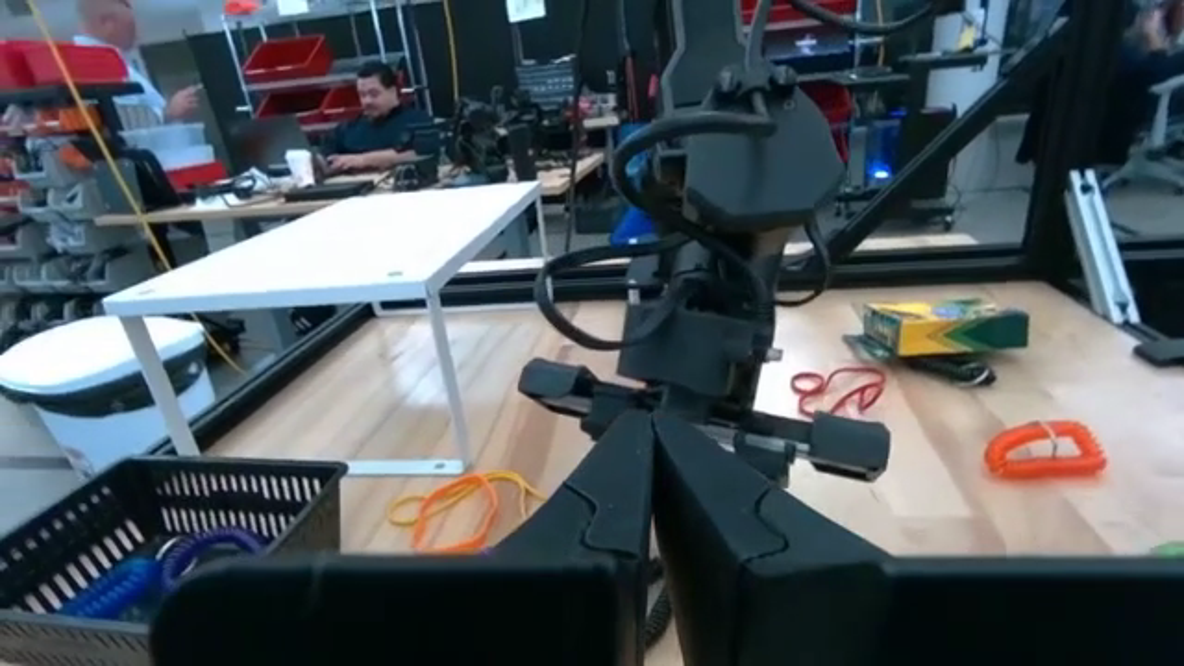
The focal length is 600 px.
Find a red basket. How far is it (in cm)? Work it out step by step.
Pixel: (289, 58)
Edges: (244, 63), (332, 54)
Size in the image = sqrt((332 - 244)**2 + (63 - 54)**2) = 88 px
Actual size ~ 49.5 cm
Distance from the camera = focal length * actual size / size in the image = 600 * 49.5 / 88 = 337.5 cm
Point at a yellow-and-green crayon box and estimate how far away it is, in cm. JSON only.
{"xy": [948, 326], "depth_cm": 45.2}
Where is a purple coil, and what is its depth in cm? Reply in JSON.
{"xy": [187, 552], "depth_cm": 33.0}
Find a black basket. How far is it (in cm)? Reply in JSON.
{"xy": [154, 500], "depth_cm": 35.7}
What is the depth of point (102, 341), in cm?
137.3
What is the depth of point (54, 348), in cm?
136.4
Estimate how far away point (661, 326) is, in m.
0.25
